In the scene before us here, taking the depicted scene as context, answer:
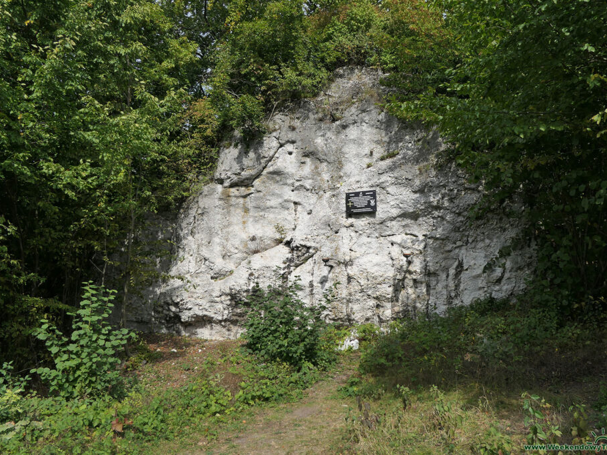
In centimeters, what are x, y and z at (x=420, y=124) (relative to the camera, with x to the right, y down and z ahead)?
(304, -269, 1090)

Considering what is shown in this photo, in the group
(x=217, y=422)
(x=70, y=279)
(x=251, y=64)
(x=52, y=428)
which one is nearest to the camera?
(x=52, y=428)

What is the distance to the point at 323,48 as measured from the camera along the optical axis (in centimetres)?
1240

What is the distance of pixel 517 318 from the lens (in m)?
7.17

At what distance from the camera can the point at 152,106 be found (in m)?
9.33

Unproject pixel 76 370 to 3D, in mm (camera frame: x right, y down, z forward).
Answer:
(-3204, 2011, 5985)

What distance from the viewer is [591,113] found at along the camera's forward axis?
6001 mm

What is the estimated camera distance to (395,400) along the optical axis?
5.99 metres

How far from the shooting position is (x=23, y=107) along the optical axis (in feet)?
24.4

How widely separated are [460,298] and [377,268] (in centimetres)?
199

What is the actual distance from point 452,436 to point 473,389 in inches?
57.5

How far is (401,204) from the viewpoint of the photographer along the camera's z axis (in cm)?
1044

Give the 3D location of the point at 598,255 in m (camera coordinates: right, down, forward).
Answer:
(4.87, 0.46, 6.86)

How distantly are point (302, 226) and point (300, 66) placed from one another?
4662mm

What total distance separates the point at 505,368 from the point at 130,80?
32.3 feet

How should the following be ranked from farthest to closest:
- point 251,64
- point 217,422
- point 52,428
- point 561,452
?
point 251,64, point 217,422, point 52,428, point 561,452

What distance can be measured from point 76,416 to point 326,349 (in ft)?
16.1

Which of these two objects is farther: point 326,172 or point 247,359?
point 326,172

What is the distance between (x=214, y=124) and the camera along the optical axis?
1229 cm

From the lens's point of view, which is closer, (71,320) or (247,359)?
(247,359)

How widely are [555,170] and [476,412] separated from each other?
4.36m

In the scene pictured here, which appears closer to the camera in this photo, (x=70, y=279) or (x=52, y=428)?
(x=52, y=428)

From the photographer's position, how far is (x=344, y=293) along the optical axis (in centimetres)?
1021
